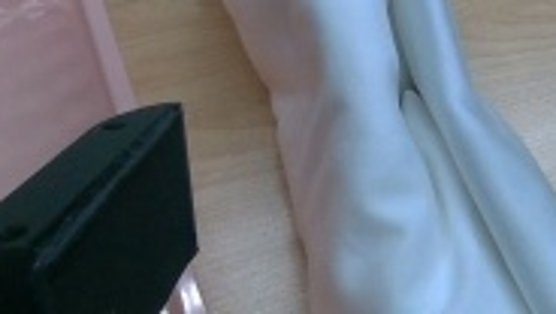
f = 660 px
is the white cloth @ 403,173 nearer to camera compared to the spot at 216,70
yes
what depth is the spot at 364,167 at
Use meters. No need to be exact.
Estimated at 0.17 meters.
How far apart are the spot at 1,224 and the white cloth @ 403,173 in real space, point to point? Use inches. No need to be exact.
It comes to 5 inches.
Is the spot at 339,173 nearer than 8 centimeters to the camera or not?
no
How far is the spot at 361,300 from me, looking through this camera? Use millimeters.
It's 167 millimeters away.
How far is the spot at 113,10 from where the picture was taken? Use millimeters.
Depth: 290 millimeters.
